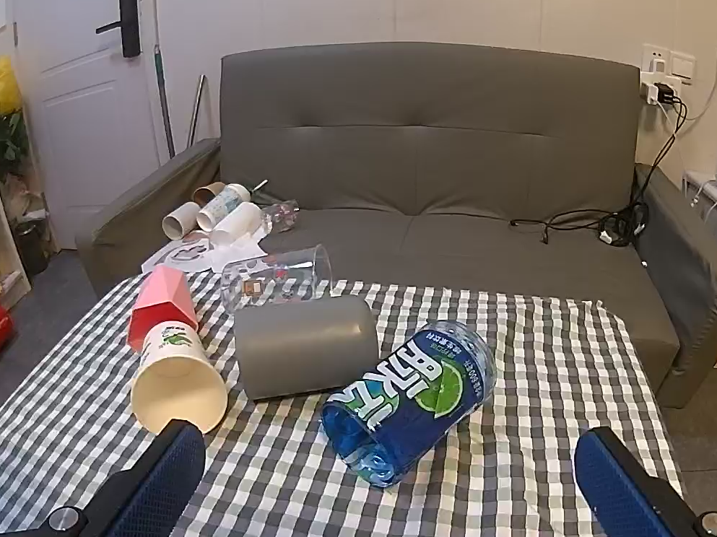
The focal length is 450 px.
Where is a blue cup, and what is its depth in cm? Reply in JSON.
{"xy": [409, 401], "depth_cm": 25.2}
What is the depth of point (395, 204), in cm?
116.3
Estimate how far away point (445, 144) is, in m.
1.09
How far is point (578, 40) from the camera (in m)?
0.98
